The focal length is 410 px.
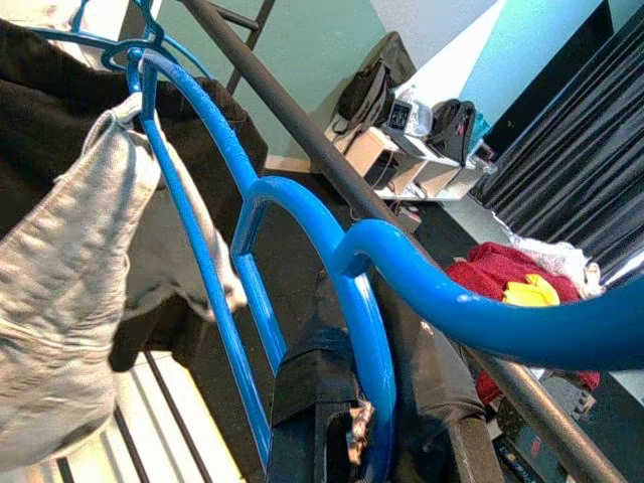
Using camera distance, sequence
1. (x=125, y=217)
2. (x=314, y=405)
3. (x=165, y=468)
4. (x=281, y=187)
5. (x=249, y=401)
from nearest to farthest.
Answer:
(x=314, y=405) → (x=281, y=187) → (x=249, y=401) → (x=125, y=217) → (x=165, y=468)

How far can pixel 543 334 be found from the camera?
0.061 m

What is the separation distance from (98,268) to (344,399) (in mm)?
224

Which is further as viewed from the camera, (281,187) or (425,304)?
(281,187)

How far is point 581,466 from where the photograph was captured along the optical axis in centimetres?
17.0

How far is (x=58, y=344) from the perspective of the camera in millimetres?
261

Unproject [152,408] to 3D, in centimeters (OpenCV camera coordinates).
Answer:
(-39.5, 39.5, 93.6)

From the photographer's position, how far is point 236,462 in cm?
94.2

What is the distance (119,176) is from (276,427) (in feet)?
0.581

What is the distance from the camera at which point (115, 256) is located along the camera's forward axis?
9.41 inches

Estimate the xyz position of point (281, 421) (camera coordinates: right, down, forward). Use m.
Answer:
(-0.006, 0.028, 0.063)

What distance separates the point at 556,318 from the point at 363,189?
165mm

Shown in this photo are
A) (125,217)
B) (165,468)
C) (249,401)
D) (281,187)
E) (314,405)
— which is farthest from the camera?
(165,468)

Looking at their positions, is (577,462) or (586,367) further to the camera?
(577,462)

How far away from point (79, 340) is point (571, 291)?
1.538 m

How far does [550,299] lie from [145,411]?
1.211 meters

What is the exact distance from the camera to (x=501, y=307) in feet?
0.207

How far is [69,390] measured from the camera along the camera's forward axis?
297 millimetres

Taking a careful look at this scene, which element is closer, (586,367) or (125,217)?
(586,367)

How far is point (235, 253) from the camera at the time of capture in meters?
0.154

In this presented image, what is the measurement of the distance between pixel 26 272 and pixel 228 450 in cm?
88.1

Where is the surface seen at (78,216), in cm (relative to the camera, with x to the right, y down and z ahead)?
(-12.5, -1.1, 20.7)

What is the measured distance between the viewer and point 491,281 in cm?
129.9
